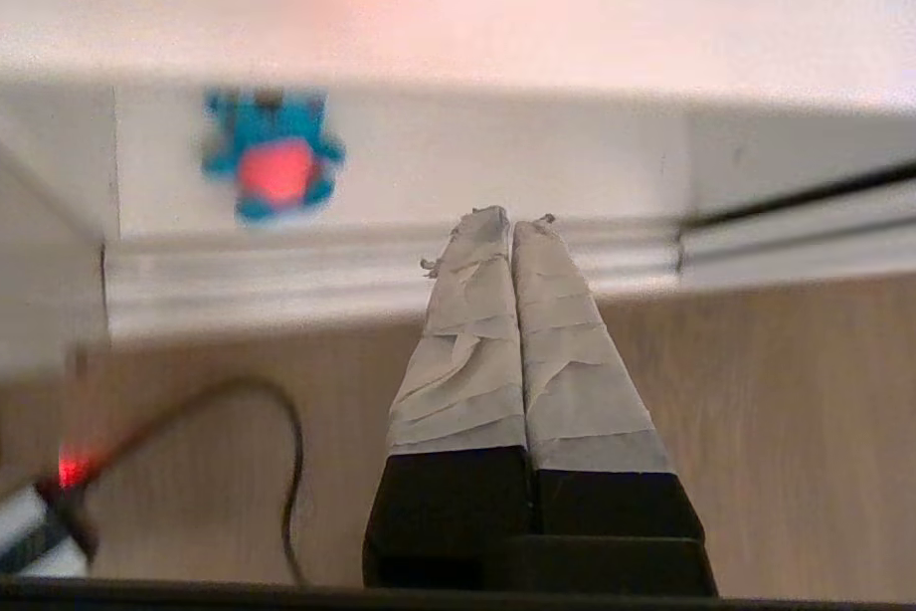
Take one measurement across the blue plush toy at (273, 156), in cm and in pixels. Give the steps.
True size ~ 14.4 cm
Opposite edges: (209, 156), (343, 156)
Apparent size = 343 - 209 = 134 px
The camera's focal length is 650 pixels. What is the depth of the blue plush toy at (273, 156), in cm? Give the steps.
Depth = focal length * true size / apparent size = 650 * 14.4 / 134 = 69.9 cm
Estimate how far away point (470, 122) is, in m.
0.848
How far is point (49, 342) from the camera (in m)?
0.572
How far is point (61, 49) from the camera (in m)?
0.265
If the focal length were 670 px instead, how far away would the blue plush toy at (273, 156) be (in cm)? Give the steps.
Depth = focal length * true size / apparent size = 670 * 14.4 / 134 = 72.0 cm
